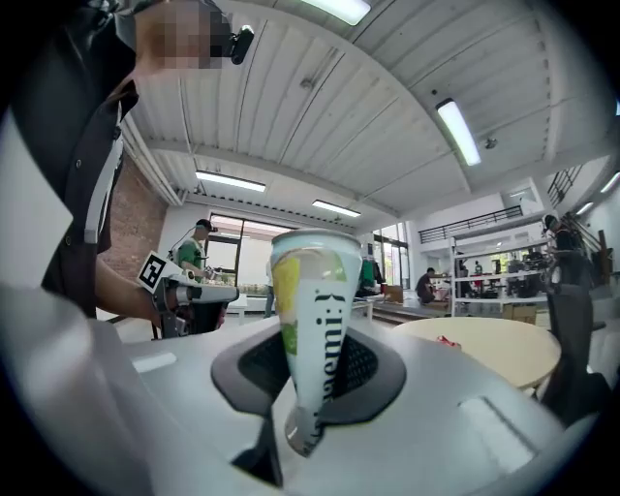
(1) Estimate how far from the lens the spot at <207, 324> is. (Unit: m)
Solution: Roughly 0.209 meters.
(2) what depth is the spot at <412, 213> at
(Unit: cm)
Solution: About 334.8 centimeters.
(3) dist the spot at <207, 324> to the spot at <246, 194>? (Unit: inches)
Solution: Looks like 139.6 inches.
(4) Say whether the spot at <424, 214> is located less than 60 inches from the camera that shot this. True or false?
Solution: False.
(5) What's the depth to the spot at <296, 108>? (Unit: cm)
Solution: The spot at <296, 108> sits about 130.0 centimeters away.
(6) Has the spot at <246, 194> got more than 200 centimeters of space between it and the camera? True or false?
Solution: True.
